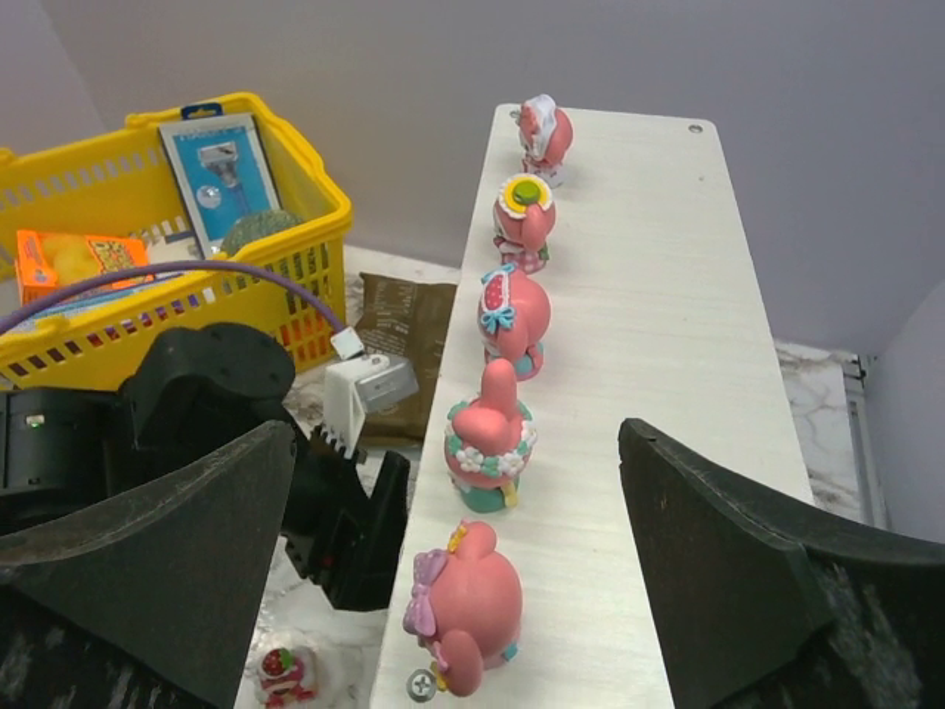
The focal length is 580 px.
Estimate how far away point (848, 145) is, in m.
0.623
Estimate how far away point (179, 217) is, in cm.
80.2
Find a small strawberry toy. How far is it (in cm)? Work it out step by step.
Position in the image: (287, 671)
Edge pixels: (259, 679), (315, 676)
Apparent size = sqrt((315 - 259)^2 + (679 - 676)^2) = 56 px
True size ≈ 5.0 cm
Distance from the camera = focal length * true size / apparent size = 580 * 5.0 / 56 = 51.8 cm
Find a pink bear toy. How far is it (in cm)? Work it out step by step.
Position in the image: (464, 609)
Edge pixels: (416, 637), (518, 578)
Apparent size = sqrt((518 - 416)^2 + (637 - 578)^2) = 118 px
True size ≈ 4.2 cm
Distance from the camera = focal length * true size / apparent size = 580 * 4.2 / 118 = 20.6 cm
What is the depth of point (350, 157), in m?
0.820
